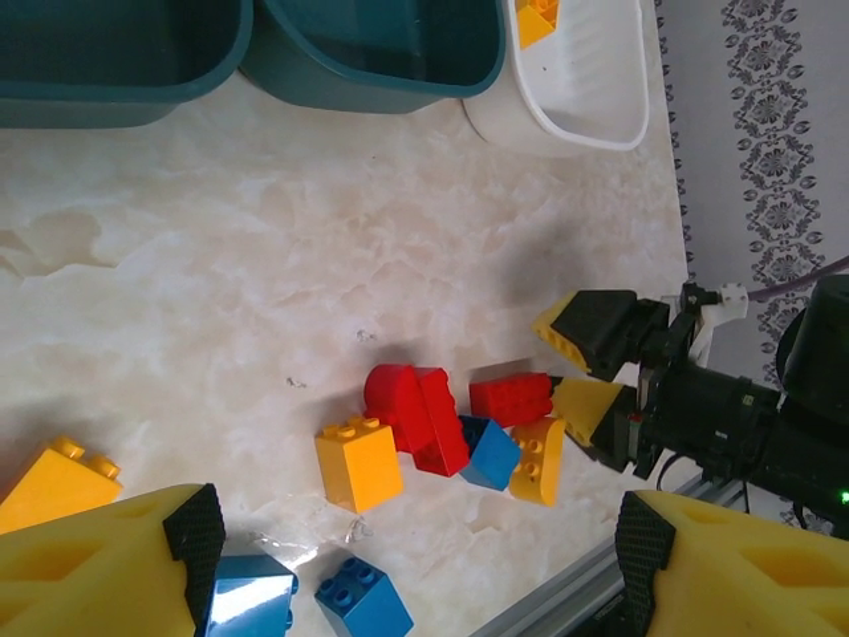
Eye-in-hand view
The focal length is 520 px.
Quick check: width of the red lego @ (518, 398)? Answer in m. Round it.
0.03 m
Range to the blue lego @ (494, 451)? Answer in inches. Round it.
13 in
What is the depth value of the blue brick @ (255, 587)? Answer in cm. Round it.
23 cm
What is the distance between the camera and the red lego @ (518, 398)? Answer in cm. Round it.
37 cm
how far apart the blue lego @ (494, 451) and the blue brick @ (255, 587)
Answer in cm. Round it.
16 cm
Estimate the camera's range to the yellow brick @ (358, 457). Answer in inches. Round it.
11 in
